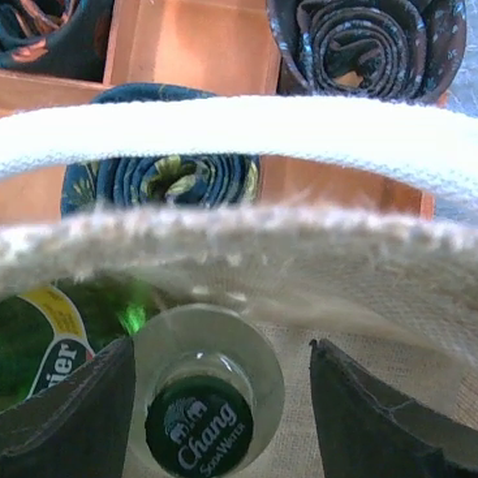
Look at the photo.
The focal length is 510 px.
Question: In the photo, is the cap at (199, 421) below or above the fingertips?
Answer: In the photo, the cap at (199, 421) is below the fingertips.

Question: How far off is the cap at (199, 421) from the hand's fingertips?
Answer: That's about 3 cm.

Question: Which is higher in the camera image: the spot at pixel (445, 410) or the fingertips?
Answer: In the camera image, the fingertips appear higher than the spot at pixel (445, 410).

